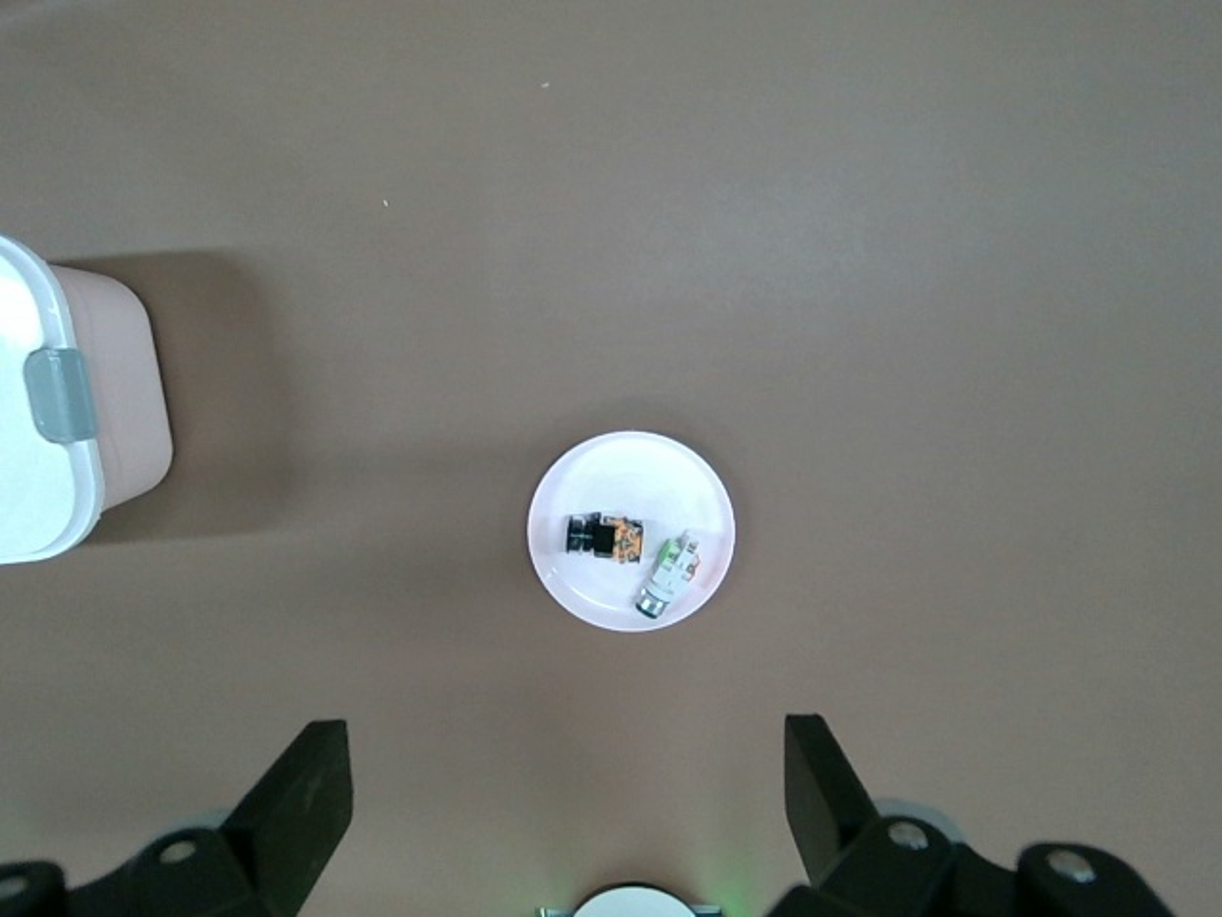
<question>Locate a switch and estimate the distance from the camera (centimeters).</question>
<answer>(606, 537), 64.8 centimetres</answer>
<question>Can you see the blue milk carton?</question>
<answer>no</answer>
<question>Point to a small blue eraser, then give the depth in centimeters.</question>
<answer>I don't see a small blue eraser.</answer>
